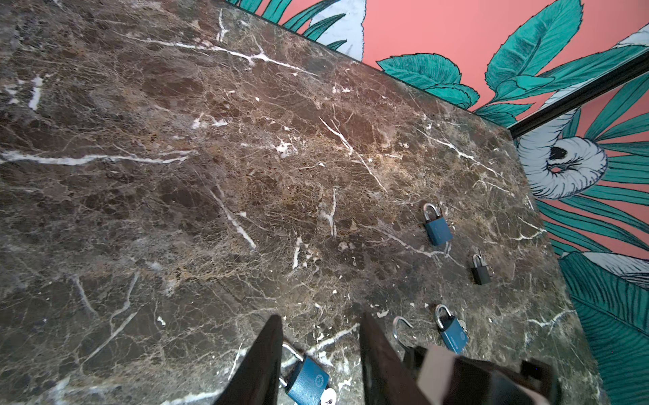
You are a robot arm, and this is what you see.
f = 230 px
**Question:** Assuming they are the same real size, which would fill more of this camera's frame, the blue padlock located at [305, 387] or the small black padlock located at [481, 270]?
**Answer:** the blue padlock

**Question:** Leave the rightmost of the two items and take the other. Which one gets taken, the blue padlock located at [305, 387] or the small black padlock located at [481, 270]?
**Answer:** the blue padlock

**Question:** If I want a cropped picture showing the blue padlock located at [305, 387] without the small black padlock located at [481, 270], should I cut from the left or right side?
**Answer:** right

